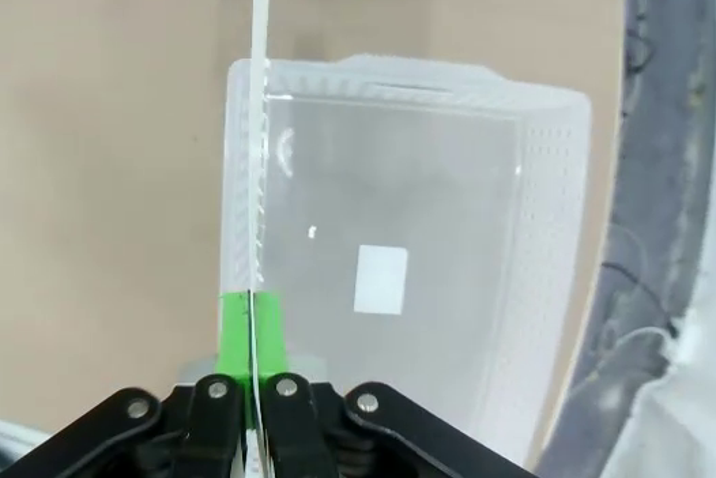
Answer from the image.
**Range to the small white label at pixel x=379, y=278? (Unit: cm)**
Roughly 34.8 centimeters from the viewpoint.

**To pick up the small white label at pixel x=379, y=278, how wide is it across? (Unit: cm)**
Something like 3.6 centimeters.

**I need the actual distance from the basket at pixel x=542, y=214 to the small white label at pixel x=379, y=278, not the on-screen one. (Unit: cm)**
About 12.3 centimeters apart.

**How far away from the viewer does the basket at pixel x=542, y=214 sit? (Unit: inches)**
Estimated at 11.8 inches.

